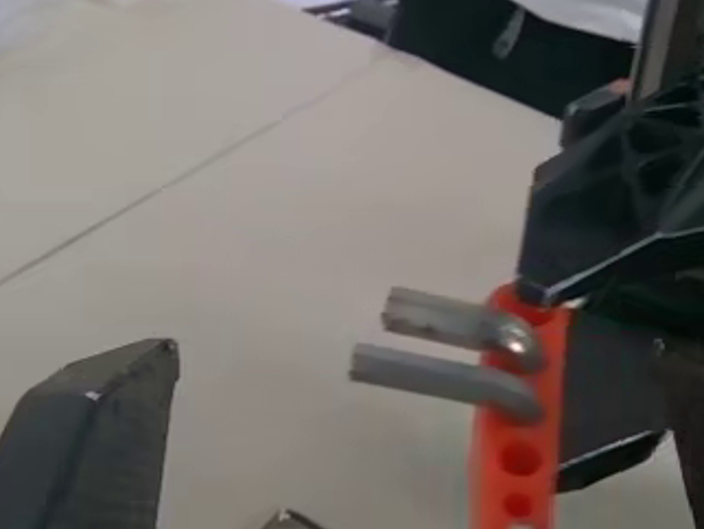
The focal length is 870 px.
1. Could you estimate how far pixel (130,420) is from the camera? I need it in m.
Roughly 0.082 m from the viewpoint.
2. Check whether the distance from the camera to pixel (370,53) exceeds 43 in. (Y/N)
N
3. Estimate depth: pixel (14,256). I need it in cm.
Somewhere near 36.7 cm.
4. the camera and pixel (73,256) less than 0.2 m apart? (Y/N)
N
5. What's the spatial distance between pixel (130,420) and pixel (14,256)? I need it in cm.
I get 31.0 cm.
